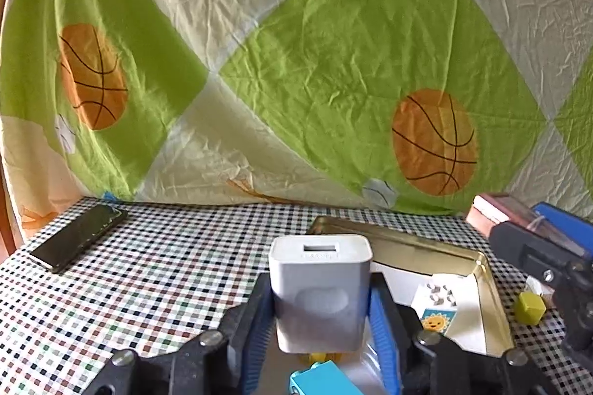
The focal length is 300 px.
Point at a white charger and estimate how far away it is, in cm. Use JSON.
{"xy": [320, 291], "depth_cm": 10.5}
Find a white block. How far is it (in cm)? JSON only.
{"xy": [438, 306], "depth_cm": 22.6}
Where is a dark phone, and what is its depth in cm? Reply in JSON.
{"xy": [79, 236], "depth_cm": 29.8}
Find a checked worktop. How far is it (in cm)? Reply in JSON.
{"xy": [83, 311], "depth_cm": 20.7}
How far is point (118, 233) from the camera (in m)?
0.338
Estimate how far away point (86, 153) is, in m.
0.351
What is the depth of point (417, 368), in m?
0.071
